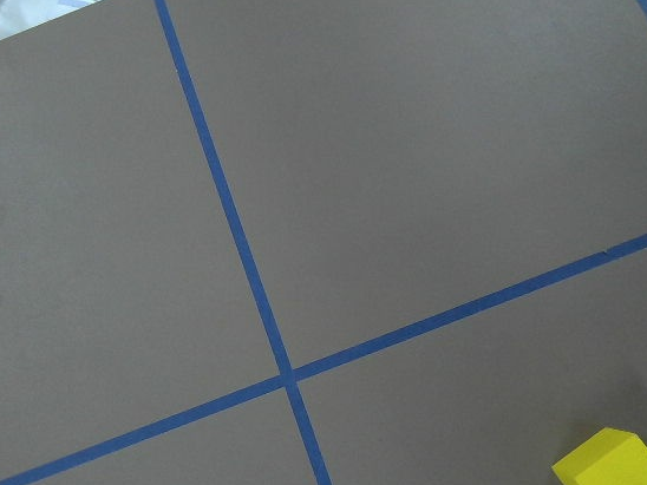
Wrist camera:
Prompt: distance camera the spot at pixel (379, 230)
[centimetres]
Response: From the viewpoint of this photo, the spot at pixel (379, 230) is 45.5 cm away.

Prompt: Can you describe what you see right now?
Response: I see a grey surface marked with crossing blue lines, with part of a yellow block at the lower right.

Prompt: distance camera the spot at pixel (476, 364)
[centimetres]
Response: In camera coordinates, the spot at pixel (476, 364) has a depth of 42.2 cm.

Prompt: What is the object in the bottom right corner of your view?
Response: It is a yellow block, partly cut off by the edge of the picture.

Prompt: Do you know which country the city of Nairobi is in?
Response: Nairobi is in Kenya.

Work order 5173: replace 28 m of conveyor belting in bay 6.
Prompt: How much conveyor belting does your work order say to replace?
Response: 28 m

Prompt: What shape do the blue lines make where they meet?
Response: They make a cross.

